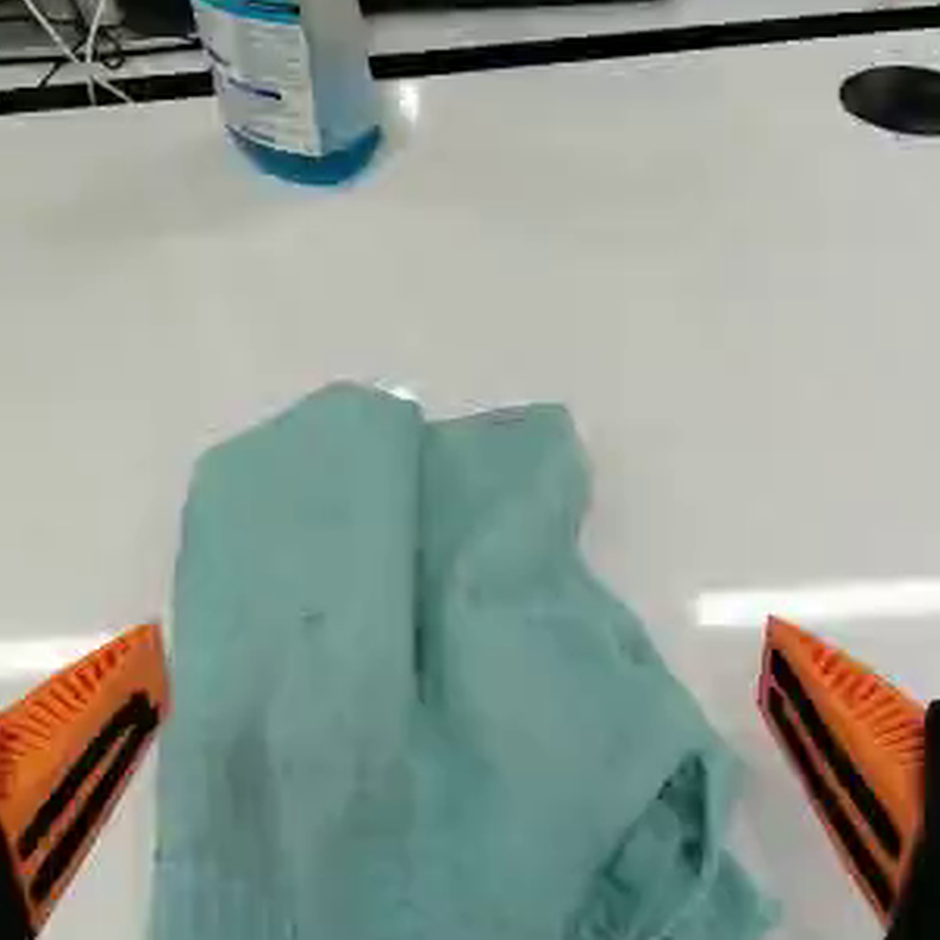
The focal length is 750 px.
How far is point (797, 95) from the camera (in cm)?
50.2
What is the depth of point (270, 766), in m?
0.219
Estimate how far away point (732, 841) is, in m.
0.232
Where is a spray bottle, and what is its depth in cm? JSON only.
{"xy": [267, 17], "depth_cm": 39.2}
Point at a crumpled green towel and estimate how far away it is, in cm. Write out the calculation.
Location: (407, 794)
Edges: (157, 779), (732, 832)
Apparent size = √((732 − 157)² + (832 − 779)²) = 577 px
Real size ≈ 16.9 cm
Distance = focal length × real size ÷ apparent size = 750 × 16.9 ÷ 577 = 22.0 cm
